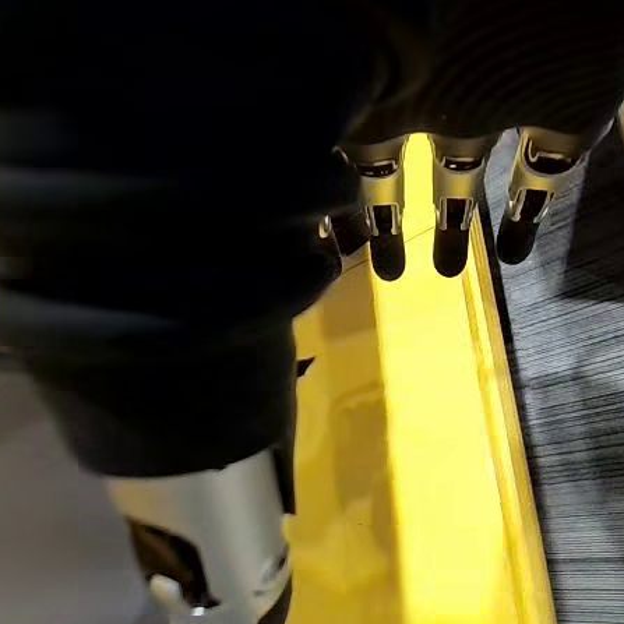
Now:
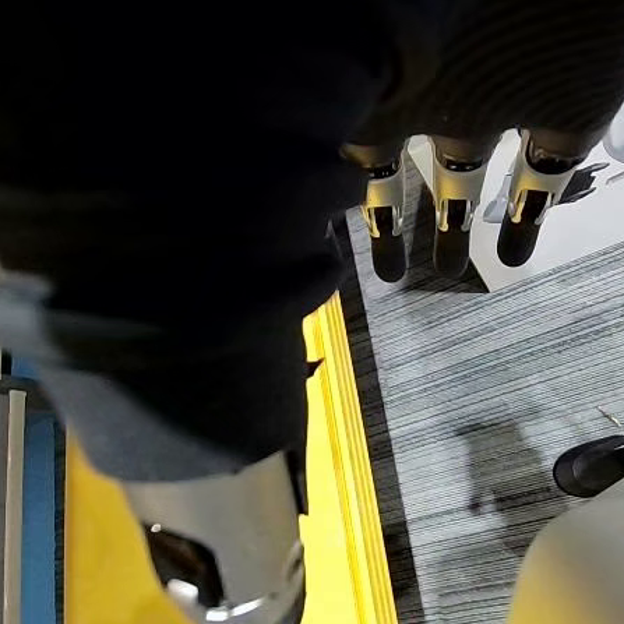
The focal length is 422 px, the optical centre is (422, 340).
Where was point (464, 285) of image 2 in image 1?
out of view
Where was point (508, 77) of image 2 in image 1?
on the gripper
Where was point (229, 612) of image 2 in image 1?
on the gripper
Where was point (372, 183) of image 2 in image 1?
on the gripper
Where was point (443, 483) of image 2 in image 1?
[604, 525]
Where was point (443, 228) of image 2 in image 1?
on the gripper
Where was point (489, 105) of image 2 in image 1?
on the gripper
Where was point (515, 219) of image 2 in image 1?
on the gripper
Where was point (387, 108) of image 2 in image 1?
on the gripper
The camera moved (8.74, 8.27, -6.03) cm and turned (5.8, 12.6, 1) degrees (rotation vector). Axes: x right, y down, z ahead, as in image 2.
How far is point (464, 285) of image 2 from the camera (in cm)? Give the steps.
Same point in image 1: out of view, so can't triangulate
Depth by eye ~ 66.2 cm
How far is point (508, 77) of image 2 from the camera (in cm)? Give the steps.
Same point in image 1: it moves with the camera, so can't triangulate
Depth by eye ~ 6.8 cm
